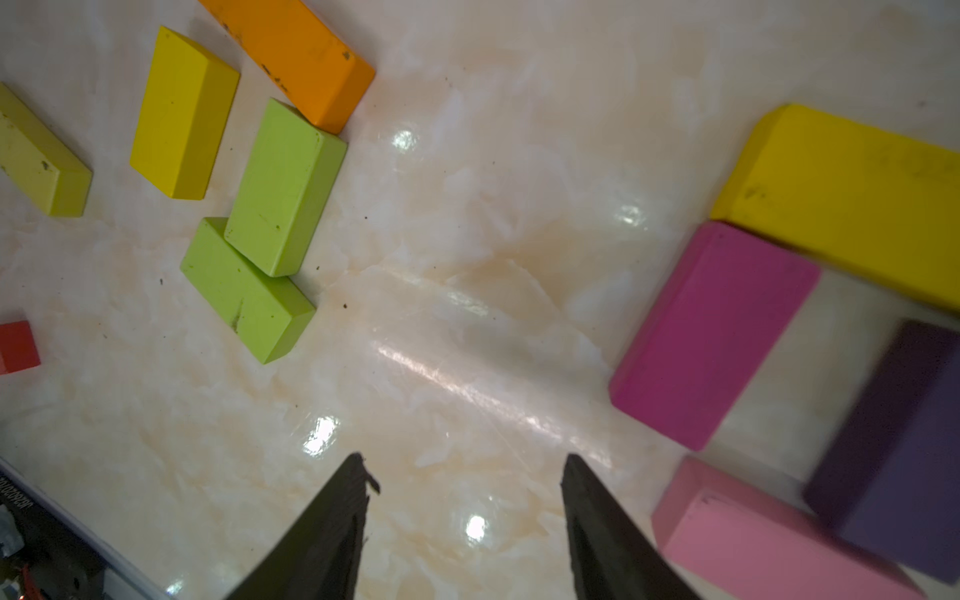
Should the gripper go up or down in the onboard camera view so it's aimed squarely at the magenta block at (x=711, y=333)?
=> up
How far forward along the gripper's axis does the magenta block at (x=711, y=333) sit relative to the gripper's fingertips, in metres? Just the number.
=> 0.021
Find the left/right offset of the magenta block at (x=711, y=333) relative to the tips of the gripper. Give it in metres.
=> right: 0.070
